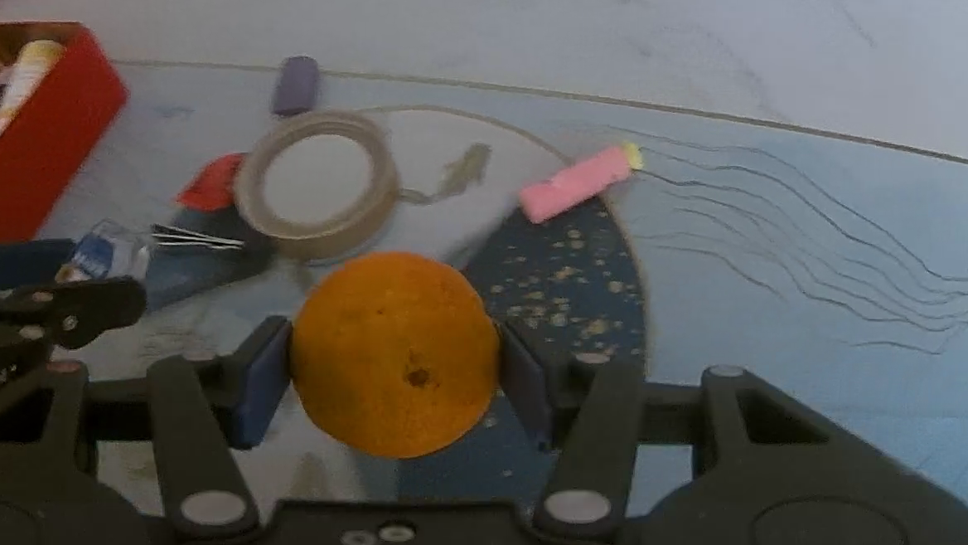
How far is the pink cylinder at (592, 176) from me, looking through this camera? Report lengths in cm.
About 26.6 cm.
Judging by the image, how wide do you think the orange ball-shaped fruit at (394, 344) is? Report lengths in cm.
About 4.4 cm.
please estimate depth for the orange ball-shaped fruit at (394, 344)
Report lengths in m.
About 0.121 m.
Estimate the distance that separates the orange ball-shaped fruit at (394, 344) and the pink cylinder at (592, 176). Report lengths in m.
About 0.173 m.
